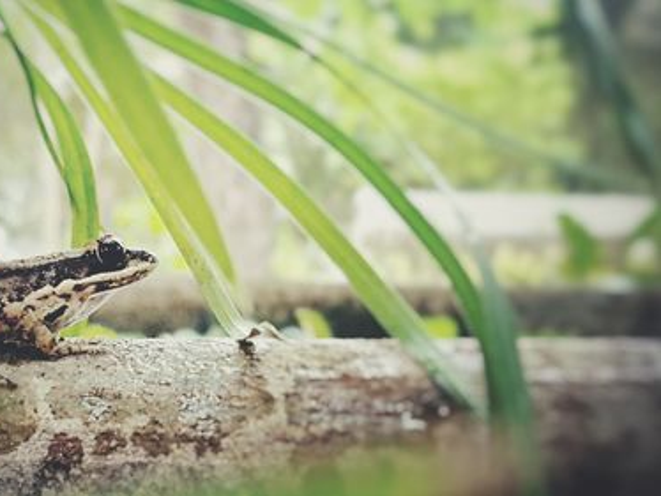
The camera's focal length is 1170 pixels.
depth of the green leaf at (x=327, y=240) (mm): 216
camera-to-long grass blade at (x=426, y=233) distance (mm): 218
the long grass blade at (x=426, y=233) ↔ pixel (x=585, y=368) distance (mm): 39
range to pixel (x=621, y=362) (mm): 218
